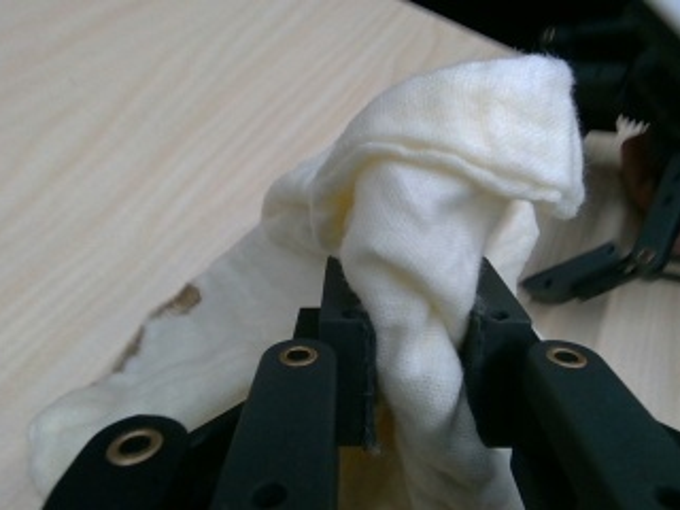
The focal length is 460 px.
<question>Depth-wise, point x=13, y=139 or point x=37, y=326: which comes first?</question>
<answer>Point x=37, y=326.</answer>
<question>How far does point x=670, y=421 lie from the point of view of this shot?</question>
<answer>18.2 centimetres.</answer>
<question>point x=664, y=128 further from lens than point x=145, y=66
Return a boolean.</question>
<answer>False</answer>
